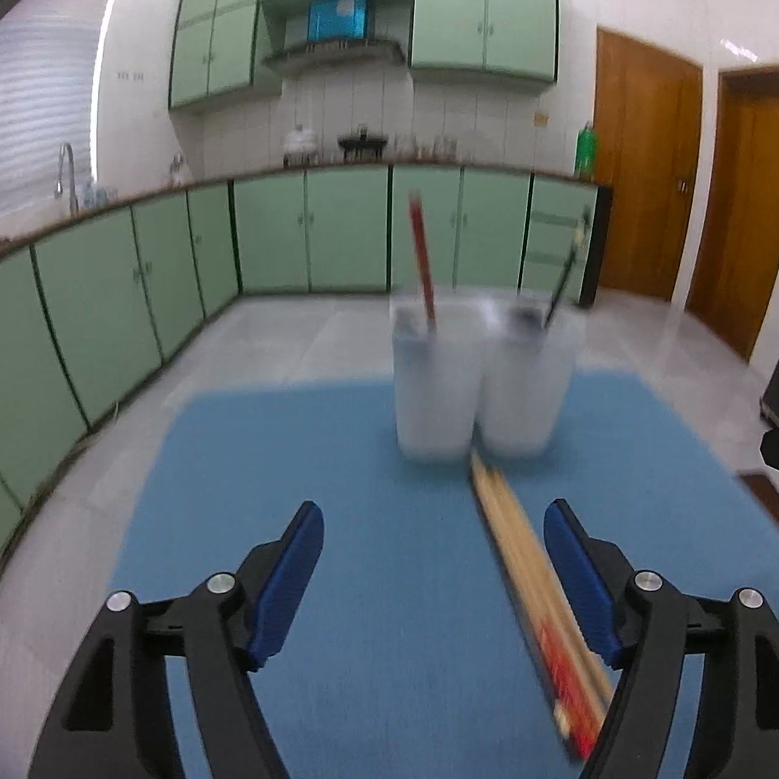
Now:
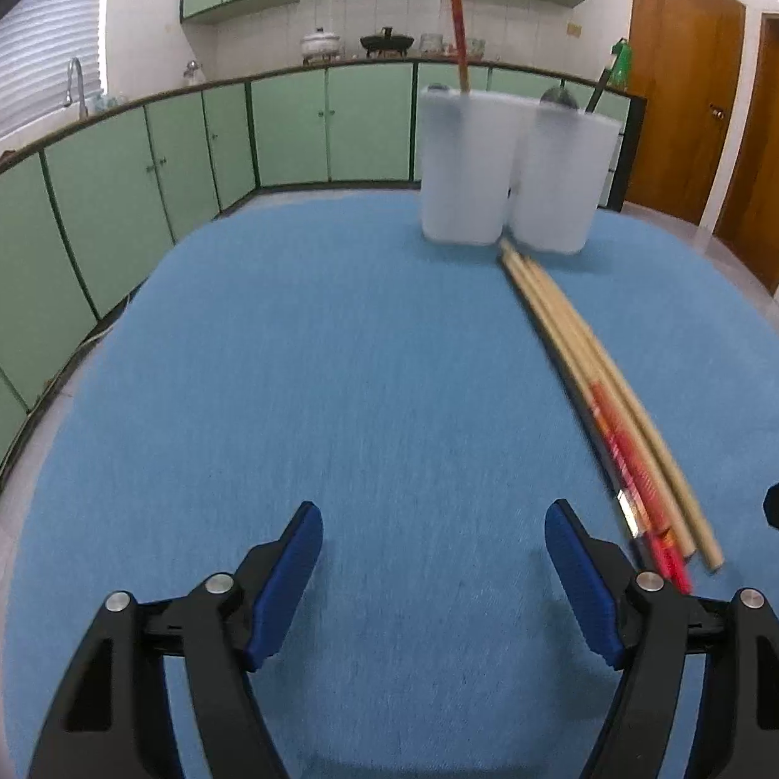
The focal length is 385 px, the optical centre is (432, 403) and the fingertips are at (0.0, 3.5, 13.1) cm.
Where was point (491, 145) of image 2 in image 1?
[459, 372]
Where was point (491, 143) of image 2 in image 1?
[459, 370]
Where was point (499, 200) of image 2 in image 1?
[468, 415]
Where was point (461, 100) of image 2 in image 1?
[428, 341]
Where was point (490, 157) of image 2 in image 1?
[458, 381]
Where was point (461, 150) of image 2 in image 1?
[431, 379]
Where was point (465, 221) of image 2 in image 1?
[436, 436]
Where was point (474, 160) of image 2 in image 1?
[444, 386]
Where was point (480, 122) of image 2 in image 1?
[447, 355]
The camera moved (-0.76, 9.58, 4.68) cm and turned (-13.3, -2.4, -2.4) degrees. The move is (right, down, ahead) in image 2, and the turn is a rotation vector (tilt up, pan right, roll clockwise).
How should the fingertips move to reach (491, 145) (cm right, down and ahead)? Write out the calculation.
Same point in image 1: (459, 372)
Lens distortion: too large to triangulate
Estimated depth ≈ 22.0 cm
Right of the camera ≈ 4.1 cm
Down from the camera ≈ -17.8 cm
Offset = (right, down, depth) - fingertips = (4.1, -17.8, 22.0) - (0.0, 3.5, 13.1) = (4.1, -21.3, 8.9) cm
Between the fingers? no
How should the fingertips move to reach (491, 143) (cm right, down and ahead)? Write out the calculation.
Same point in image 1: (459, 370)
Lens distortion: too large to triangulate
Estimated depth ≈ 21.8 cm
Right of the camera ≈ 4.1 cm
Down from the camera ≈ -17.9 cm
Offset = (right, down, depth) - fingertips = (4.1, -17.9, 21.8) - (0.0, 3.5, 13.1) = (4.1, -21.4, 8.7) cm
Between the fingers? no
